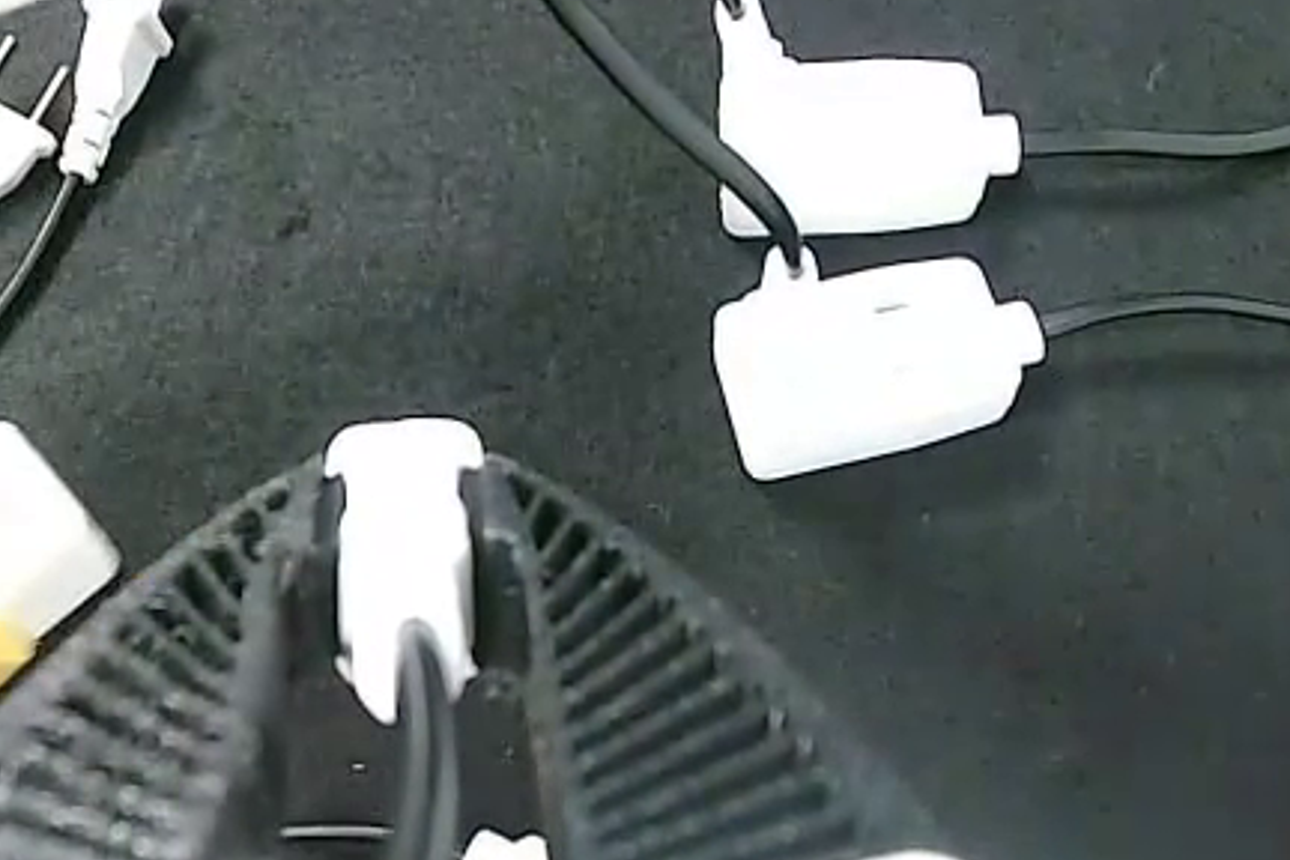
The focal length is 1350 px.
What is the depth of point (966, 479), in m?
0.243
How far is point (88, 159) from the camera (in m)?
0.281
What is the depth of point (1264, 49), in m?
0.274
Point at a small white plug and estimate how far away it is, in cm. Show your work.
Pixel: (894, 356)
Edges: (718, 378), (1033, 308)
Size in the image = sqrt((1033 - 718)**2 + (378 - 308)**2) = 323 px
True size ~ 5.6 cm
Distance = focal length * true size / size in the image = 1350 * 5.6 / 323 = 23.4 cm
